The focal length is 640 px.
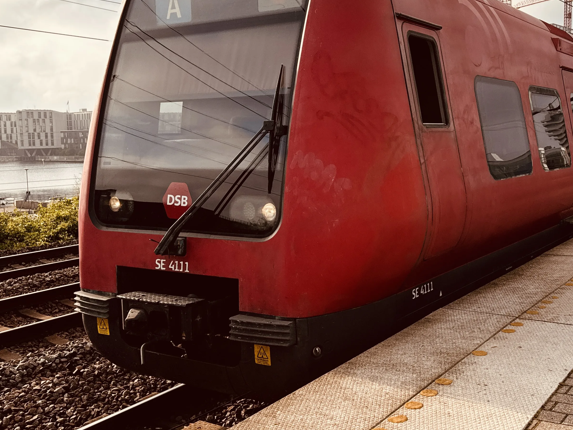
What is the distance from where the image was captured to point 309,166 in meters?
3.79

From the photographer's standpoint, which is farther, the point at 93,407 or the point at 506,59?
the point at 506,59

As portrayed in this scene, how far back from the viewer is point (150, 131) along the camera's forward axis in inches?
180

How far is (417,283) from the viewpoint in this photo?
15.9 feet

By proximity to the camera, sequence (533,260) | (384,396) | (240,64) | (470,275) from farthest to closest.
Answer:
(533,260) → (470,275) → (240,64) → (384,396)

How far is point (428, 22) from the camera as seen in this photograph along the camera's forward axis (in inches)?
186

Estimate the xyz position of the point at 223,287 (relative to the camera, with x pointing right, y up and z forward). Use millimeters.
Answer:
(-390, -459, 4159)

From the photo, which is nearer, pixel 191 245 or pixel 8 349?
pixel 191 245

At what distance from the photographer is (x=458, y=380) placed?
148 inches

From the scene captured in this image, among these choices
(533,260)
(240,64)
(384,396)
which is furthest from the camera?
(533,260)

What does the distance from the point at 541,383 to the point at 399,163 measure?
5.29ft

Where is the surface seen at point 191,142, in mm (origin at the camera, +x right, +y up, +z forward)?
(-626, 484, 4368)

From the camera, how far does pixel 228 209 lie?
4087 mm

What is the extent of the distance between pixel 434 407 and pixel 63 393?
302 centimetres

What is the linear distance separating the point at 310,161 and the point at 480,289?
2.95m

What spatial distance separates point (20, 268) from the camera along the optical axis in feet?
35.5

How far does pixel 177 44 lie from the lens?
181 inches

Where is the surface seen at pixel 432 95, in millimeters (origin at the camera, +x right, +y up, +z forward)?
(1111, 911, 4776)

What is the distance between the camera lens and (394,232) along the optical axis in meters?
4.11

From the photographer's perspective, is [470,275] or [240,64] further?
[470,275]

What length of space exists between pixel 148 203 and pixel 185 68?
0.96 m

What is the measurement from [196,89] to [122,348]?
6.08 ft

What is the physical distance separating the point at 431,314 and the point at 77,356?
3124mm
